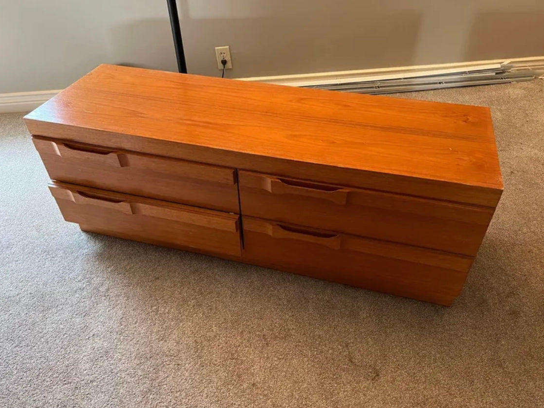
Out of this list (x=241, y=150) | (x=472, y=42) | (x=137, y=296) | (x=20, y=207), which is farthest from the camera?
(x=472, y=42)

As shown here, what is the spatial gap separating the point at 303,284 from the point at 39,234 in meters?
0.96

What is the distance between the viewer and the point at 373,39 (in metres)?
2.04

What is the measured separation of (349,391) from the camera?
1050 mm

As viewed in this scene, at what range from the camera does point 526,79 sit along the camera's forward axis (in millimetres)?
2203

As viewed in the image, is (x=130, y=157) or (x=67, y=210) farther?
(x=67, y=210)

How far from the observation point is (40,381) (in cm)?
109

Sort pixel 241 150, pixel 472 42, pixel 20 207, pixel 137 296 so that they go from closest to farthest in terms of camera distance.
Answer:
1. pixel 241 150
2. pixel 137 296
3. pixel 20 207
4. pixel 472 42

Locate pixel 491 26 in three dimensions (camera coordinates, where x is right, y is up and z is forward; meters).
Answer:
(1.06, 0.86, 2.03)

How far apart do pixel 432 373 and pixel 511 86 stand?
174cm

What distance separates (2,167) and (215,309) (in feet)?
4.08

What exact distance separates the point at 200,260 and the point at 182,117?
479mm

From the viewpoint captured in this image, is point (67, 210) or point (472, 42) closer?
point (67, 210)

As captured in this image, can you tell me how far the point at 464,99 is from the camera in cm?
211

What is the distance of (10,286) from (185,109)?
798 millimetres

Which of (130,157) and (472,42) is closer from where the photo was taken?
(130,157)

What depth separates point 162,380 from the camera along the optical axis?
3.55 feet

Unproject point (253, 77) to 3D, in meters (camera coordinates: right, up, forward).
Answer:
(-0.09, 0.64, 2.14)

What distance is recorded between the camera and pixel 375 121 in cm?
114

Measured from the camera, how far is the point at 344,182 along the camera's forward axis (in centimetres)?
101

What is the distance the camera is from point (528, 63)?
7.11ft

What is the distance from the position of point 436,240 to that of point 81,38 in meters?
1.84

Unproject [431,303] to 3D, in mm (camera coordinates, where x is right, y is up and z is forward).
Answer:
(472, -293, 1233)
